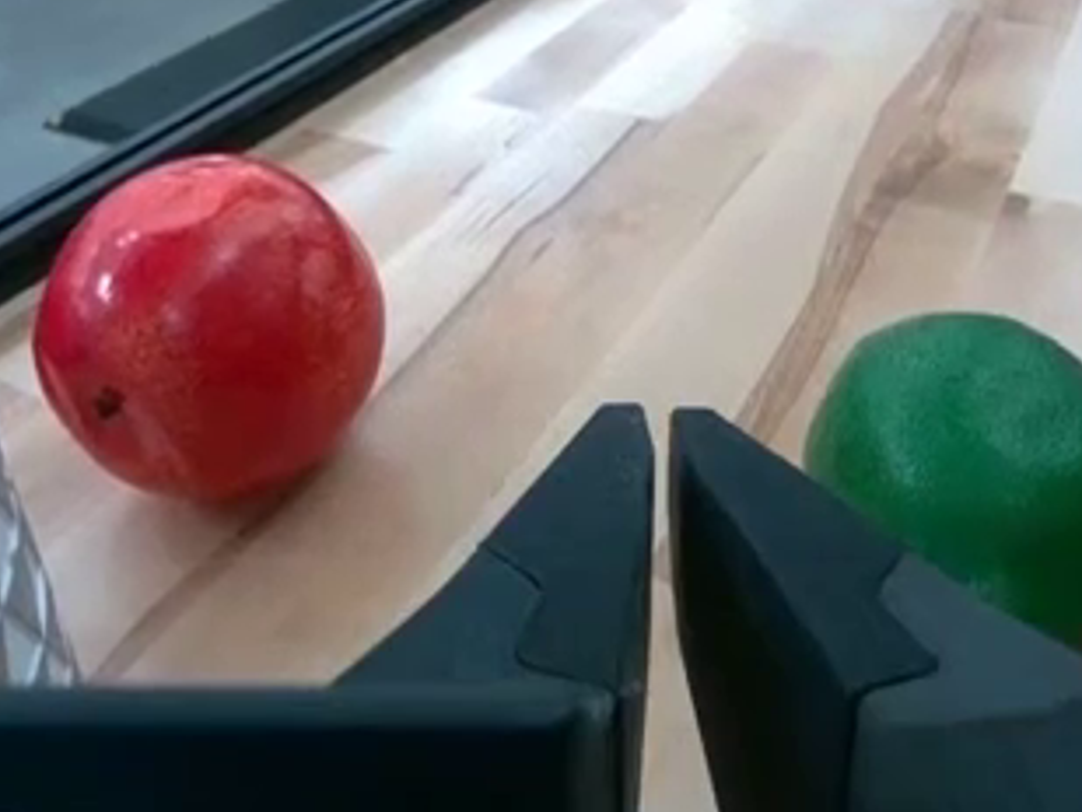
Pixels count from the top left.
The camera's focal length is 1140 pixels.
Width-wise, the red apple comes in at 3.1 inches.
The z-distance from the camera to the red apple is 9.7 inches.
